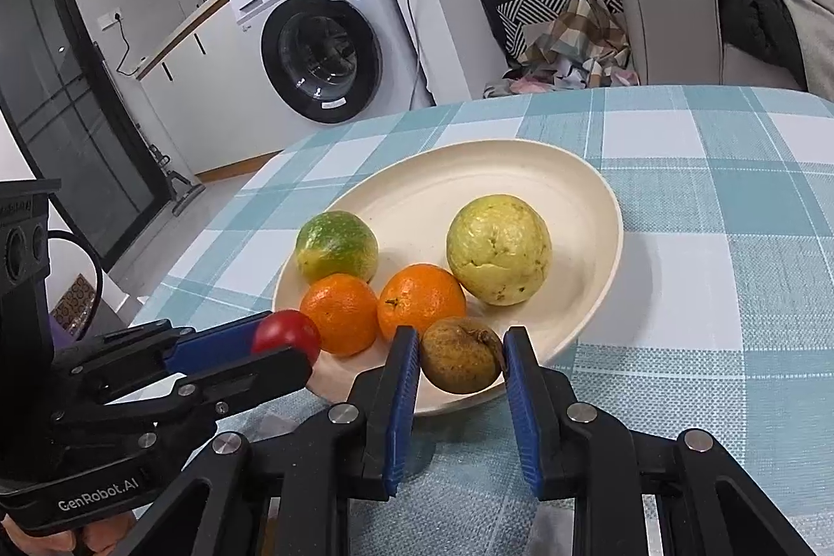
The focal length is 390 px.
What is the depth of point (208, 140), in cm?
172.1
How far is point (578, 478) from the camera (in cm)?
6.5
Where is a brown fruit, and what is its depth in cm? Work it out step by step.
Pixel: (459, 355)
Edges: (460, 317), (463, 395)
Apparent size = √((463 − 460)² + (395 − 317)²) = 78 px
Physical size ≈ 2.4 cm
Distance = focal length × physical size / apparent size = 390 × 2.4 / 78 = 12.0 cm
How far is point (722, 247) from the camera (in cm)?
17.1
